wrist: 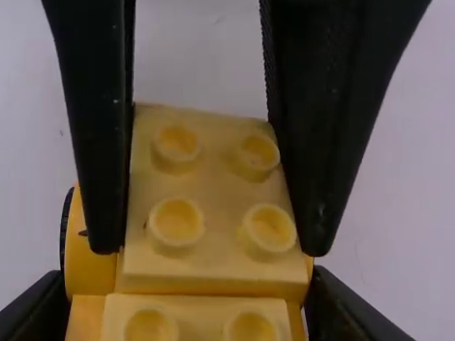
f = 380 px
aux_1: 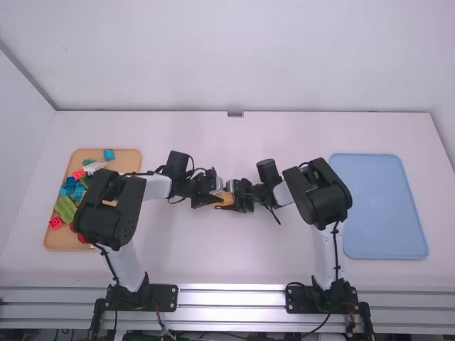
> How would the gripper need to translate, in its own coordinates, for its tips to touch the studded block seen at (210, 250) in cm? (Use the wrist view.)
Right 0 cm, up 3 cm, back 2 cm.
